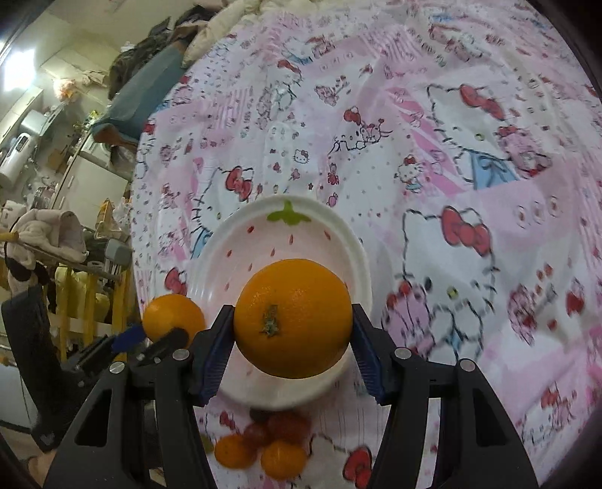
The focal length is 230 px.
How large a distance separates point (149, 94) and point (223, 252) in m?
0.467

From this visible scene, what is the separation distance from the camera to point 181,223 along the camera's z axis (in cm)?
30.5

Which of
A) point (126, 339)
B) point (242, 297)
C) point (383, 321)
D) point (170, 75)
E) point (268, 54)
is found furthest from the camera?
point (170, 75)

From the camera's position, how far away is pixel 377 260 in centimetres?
17.7

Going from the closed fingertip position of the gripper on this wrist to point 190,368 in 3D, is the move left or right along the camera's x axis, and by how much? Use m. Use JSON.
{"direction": "left", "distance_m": 0.037}

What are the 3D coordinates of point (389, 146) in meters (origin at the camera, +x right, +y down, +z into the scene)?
(0.093, -0.100, 0.193)

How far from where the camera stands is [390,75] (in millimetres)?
211

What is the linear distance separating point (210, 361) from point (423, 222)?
16.2cm

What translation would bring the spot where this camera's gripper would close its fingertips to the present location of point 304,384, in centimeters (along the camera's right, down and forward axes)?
(0.8, 6.7, 2.9)

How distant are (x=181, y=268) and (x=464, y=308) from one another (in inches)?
12.10

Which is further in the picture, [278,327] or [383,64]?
[383,64]

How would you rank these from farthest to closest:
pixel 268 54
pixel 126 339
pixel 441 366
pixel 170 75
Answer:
pixel 170 75 → pixel 268 54 → pixel 126 339 → pixel 441 366

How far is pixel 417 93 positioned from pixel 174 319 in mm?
335

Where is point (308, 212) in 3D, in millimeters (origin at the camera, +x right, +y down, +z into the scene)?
(15, -35, 210)

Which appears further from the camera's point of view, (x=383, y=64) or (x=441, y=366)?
(x=383, y=64)

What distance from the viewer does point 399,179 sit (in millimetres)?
179

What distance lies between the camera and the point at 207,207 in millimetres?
296

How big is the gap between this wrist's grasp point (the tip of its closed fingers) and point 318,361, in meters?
0.040

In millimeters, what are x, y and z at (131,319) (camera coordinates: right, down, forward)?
(-1062, 452, 1215)

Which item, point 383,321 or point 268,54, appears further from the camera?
point 268,54

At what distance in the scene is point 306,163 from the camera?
0.234m

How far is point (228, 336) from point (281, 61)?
386 mm

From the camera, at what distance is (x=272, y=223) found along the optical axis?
0.779 ft

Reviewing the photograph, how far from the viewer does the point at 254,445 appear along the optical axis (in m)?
0.163

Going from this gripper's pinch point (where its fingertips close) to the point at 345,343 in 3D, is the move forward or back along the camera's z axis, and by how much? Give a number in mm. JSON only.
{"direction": "back", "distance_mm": 31}

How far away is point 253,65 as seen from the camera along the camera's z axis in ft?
1.144

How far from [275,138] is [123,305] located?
142.1cm
